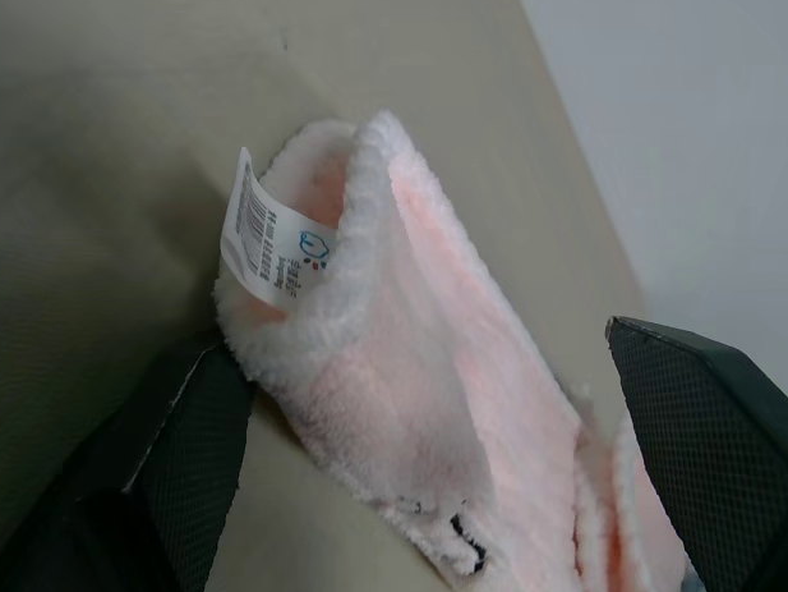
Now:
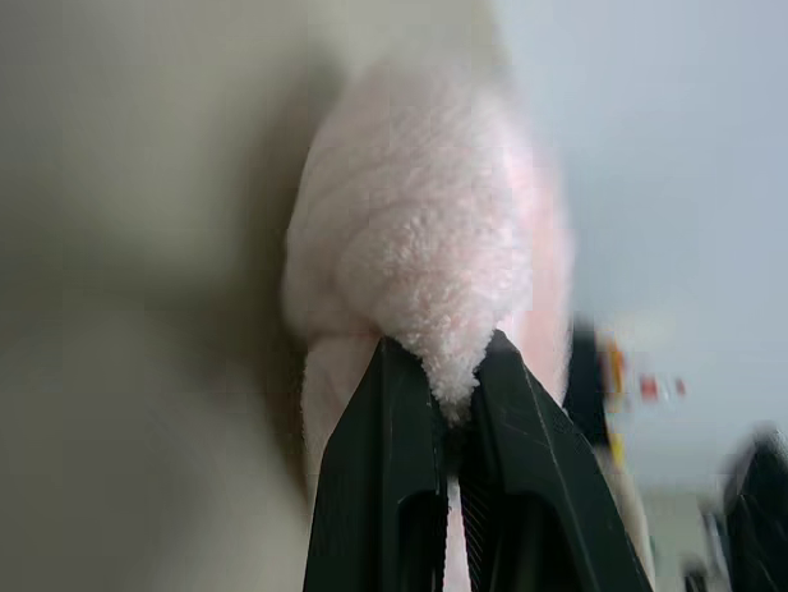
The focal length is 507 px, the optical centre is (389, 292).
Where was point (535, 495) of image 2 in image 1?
on the gripper
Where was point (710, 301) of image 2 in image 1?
out of view
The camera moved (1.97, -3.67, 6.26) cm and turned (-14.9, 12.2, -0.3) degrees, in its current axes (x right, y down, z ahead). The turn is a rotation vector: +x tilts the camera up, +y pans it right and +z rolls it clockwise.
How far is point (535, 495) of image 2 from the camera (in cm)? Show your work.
Match in image 1: it moves with the camera, so can't triangulate
Depth ~ 6.0 cm
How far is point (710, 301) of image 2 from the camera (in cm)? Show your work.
Match in image 1: out of view, so can't triangulate
Depth ~ 86.3 cm
